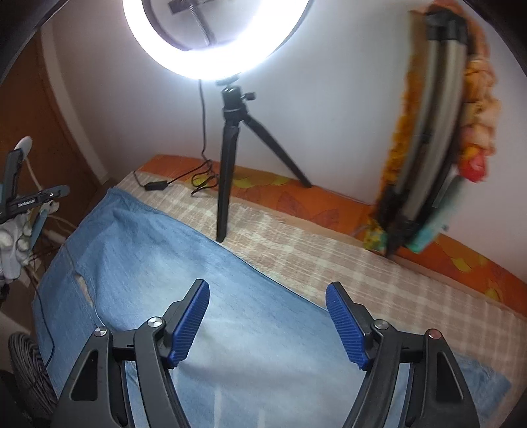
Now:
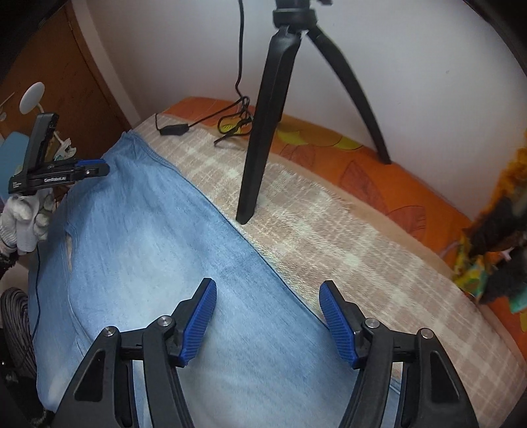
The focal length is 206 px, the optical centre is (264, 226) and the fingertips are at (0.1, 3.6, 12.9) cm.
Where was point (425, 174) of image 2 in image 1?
[336, 187]
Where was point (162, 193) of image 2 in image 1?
[164, 231]
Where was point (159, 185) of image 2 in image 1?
[160, 226]
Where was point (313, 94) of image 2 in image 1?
[253, 151]
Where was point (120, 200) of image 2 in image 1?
[126, 241]
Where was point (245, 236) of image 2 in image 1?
[224, 247]
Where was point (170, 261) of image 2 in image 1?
[179, 272]
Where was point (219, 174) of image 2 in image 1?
[199, 215]
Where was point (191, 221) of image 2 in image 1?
[188, 245]
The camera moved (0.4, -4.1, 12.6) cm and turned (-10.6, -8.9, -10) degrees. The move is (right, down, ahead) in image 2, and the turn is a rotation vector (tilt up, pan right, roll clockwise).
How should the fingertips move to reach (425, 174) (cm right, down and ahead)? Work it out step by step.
Same point in image 1: (336, 187)
Lens distortion: too large to triangulate
Estimated depth ≈ 17.9 cm
Right of the camera ≈ 18.8 cm
Down from the camera ≈ -6.1 cm
Offset = (right, down, depth) - fingertips = (18.8, -6.1, 17.9) - (0.1, 3.6, 12.9) = (18.7, -9.7, 5.0) cm
Would closing now pinch that exact spot? no
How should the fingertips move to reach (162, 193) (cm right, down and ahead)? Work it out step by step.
Same point in image 1: (164, 231)
Lens distortion: significant, but it mostly cancels in the depth
Without the rotation = (164, 231) rotated by (10.6, 8.9, 10) degrees = (203, 179)
Disparity in x = 203 - 162 = 41 px
Pixels from centre = 203 - 264 = -61 px
Depth = (focal length × move right - pixels from centre × move ahead) / disparity = (206 × 0.4 - (-61) × 12.6) / 41 = (82.4 - (-768.6)) / 41 = 851 / 41 = 20.8 cm
Right of the camera ≈ -11.3 cm
Down from the camera ≈ -3.7 cm
Offset = (right, down, depth) - fingertips = (-11.3, -3.7, 20.8) - (0.1, 3.6, 12.9) = (-11.4, -7.3, 7.9) cm
Would closing now pinch that exact spot? no
